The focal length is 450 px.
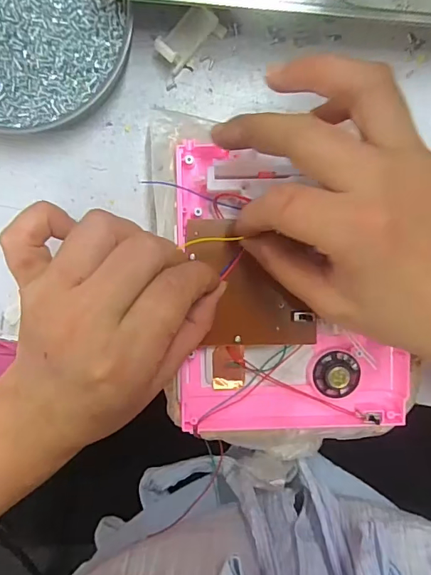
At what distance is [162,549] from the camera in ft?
0.792

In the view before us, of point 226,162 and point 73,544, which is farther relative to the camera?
point 73,544

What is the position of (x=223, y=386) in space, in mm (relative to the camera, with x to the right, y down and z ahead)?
(5, 60, 271)

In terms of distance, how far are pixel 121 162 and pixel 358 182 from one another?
16.4 centimetres

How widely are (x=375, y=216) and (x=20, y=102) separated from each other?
21.2cm

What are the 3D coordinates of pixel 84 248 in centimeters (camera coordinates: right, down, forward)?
(-5.7, -1.7, 19.5)

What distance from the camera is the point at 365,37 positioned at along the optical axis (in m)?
0.284

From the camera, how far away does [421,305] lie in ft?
0.591

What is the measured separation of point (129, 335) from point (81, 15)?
7.57 inches

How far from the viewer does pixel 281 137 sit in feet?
0.625

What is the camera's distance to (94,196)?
28.6 cm

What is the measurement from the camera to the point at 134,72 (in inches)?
10.91

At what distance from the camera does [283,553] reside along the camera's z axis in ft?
0.783

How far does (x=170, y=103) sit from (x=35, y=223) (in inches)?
5.28

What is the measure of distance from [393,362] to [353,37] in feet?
0.667

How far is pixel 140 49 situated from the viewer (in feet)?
0.901

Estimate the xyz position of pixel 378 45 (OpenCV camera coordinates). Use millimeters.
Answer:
(103, -153, 284)

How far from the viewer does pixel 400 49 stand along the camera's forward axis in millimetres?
286

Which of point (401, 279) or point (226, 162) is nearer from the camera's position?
point (401, 279)

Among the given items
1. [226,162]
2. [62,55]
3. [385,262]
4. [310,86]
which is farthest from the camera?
[62,55]

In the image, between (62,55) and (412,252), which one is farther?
(62,55)

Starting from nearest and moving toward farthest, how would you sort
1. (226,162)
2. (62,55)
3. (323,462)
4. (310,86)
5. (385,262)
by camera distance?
(385,262)
(310,86)
(226,162)
(62,55)
(323,462)

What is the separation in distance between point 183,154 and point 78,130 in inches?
3.17
